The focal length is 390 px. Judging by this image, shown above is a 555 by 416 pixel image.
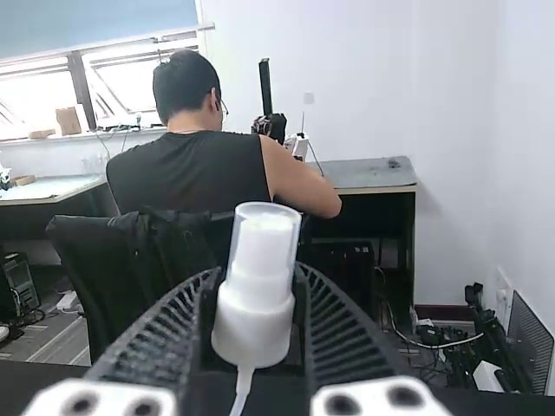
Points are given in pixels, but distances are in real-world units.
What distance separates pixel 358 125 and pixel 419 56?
0.37 metres

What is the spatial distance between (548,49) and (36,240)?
2.52 meters

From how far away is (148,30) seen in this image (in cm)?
203.8

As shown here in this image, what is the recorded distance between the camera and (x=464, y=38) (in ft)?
4.91

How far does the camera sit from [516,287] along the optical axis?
134.6 centimetres

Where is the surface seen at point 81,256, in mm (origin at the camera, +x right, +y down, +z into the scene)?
(-369, 104, 762)

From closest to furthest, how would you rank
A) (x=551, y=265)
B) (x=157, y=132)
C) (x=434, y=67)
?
(x=551, y=265), (x=434, y=67), (x=157, y=132)

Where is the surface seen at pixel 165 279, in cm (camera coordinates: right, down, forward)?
(-20.8, 14.9, 76.4)

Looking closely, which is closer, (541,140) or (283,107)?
(541,140)

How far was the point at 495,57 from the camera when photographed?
144.4 centimetres

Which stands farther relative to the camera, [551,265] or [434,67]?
[434,67]

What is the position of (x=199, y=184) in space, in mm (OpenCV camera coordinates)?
(-148, -39, 801)

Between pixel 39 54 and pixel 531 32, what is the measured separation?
7.839 feet

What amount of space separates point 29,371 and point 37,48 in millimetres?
2219

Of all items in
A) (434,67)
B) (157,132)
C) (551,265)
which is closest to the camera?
(551,265)

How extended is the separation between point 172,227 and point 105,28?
1824 mm

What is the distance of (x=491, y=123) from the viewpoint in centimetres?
151.8

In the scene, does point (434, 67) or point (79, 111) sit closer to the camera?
point (434, 67)

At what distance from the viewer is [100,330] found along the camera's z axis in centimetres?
84.5

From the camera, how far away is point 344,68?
1.74 meters

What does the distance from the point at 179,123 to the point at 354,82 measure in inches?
43.05

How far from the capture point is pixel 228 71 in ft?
6.26

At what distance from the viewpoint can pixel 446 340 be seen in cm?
144.2
